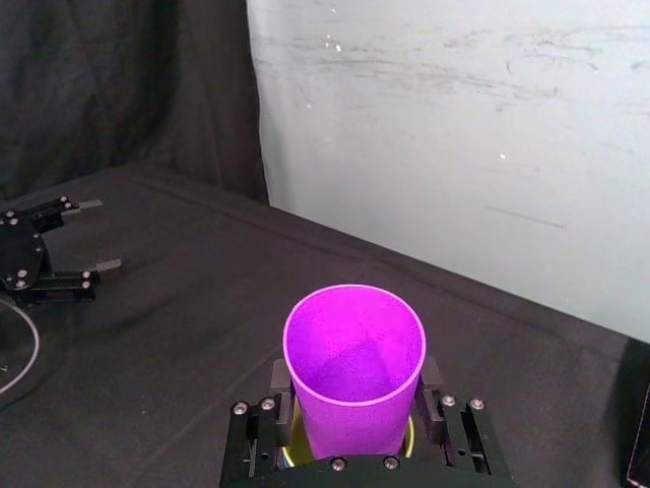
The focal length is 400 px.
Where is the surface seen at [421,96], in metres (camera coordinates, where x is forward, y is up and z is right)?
(0.647, 0.250, 0.151)

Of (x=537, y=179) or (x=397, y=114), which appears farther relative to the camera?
(x=397, y=114)

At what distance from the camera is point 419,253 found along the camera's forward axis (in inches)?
31.32

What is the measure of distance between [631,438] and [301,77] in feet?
2.463

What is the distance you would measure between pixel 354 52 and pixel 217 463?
2.149ft

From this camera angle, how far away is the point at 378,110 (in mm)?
712

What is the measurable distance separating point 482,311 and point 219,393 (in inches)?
9.92

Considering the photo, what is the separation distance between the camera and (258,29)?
810 mm

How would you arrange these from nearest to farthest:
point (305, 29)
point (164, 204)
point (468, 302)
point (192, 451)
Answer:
point (192, 451) → point (468, 302) → point (164, 204) → point (305, 29)

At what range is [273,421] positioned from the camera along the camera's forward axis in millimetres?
150

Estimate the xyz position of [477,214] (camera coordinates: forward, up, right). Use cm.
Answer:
(67.3, 6.1, 25.1)

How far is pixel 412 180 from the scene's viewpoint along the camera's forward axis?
72.8 centimetres

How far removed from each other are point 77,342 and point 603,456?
44.0 cm

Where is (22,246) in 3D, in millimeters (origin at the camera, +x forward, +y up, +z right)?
(315, 3, -243)

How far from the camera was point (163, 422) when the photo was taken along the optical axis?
302 mm

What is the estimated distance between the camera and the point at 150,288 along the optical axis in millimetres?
443

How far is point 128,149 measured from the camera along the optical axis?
2.527ft

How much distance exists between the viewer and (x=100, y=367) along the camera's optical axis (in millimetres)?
350

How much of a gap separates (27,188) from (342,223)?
0.595 m

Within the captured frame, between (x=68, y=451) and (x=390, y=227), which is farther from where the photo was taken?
(x=390, y=227)

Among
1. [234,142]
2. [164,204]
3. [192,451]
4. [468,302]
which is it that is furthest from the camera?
[234,142]

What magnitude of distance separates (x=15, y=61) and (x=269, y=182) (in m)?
0.538
